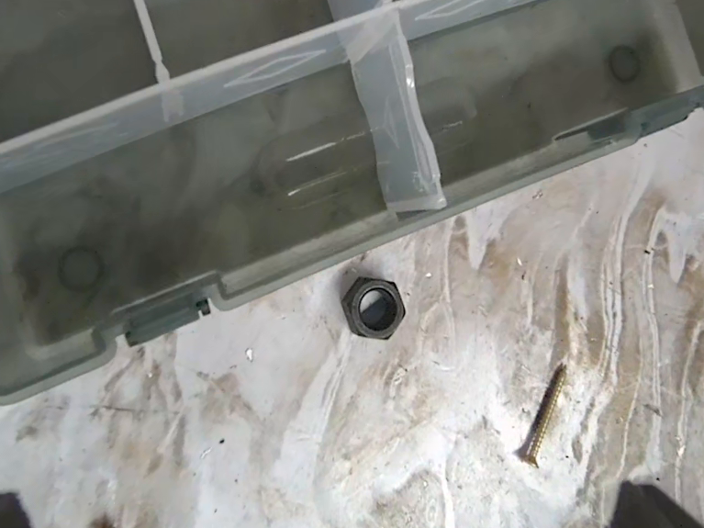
The distance between the camera and point <211, 442> comes out to 9.3 inches.
The direct distance between point <679, 466> and point <565, 326> works out to 3.0 inches.
The camera sees point <505, 332> at a depth of 10.4 inches.
Seen from the camera, point <598, 471> lies at a depth of 10.8 inches.
The distance from point <598, 471> to point <438, 131> is 5.8 inches.
Point <679, 466> is at a depth of 11.2 inches.
The distance between the camera and point <438, 131> comes out to 10.0 inches.
From where the picture was taken, point <565, 326> is about 10.6 inches away.
